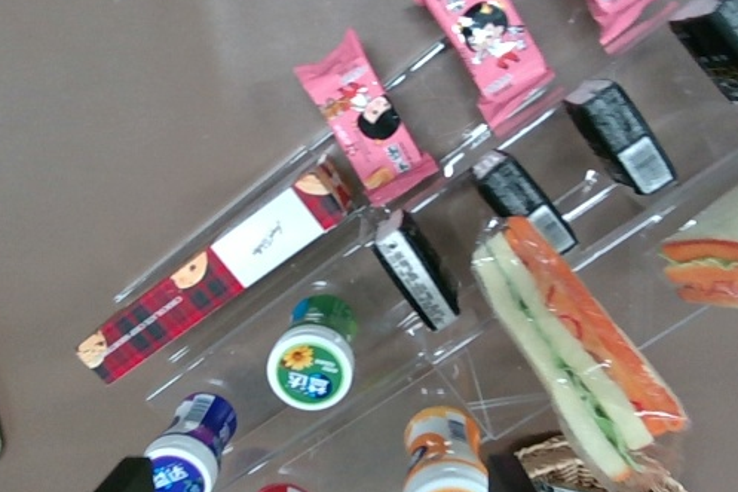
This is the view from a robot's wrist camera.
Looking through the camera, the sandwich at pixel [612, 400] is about 29.0 cm away.
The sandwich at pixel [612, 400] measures 4.9 cm across.
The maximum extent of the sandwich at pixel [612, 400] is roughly 14.1 cm.
